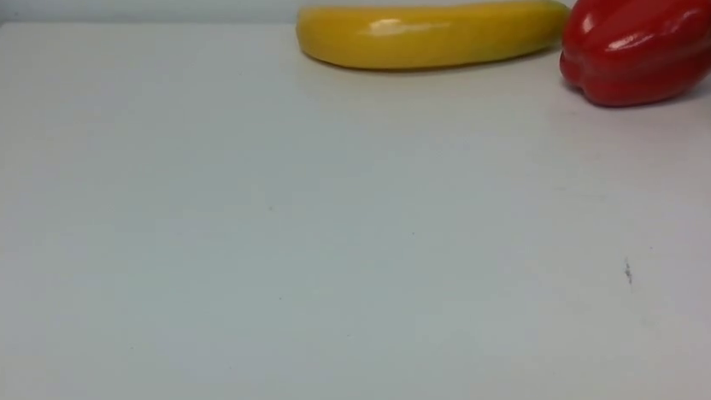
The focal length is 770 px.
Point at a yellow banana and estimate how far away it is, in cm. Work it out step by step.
Pixel: (431, 32)
Opposite edges: (432, 6), (434, 69)
Size in pixels = √((434 - 432)² + (69 - 6)²) = 63 px
Physical size ≈ 3.7 cm
Distance from the camera = focal length × physical size / size in pixels = 770 × 3.7 / 63 = 45.2 cm
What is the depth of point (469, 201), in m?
0.381
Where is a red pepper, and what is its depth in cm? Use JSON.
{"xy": [644, 36], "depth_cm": 40.3}
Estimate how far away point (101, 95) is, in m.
0.484
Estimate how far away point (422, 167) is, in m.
0.405
